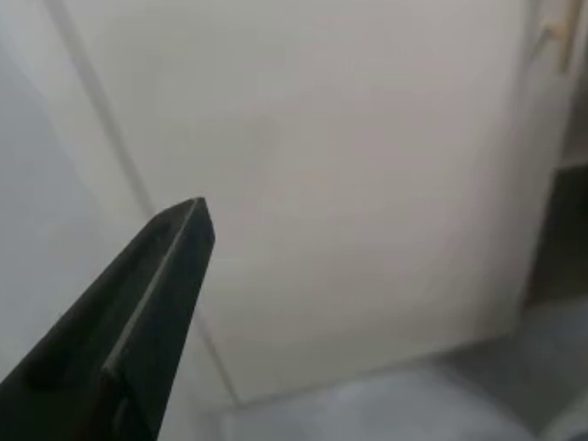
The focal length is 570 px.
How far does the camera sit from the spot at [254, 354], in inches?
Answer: 26.9
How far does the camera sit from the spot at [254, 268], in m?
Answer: 0.577
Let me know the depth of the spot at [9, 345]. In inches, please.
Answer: 11.4
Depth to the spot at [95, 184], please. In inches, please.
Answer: 18.5
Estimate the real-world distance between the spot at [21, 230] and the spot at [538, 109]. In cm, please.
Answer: 41.3
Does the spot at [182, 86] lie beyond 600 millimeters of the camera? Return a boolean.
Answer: false
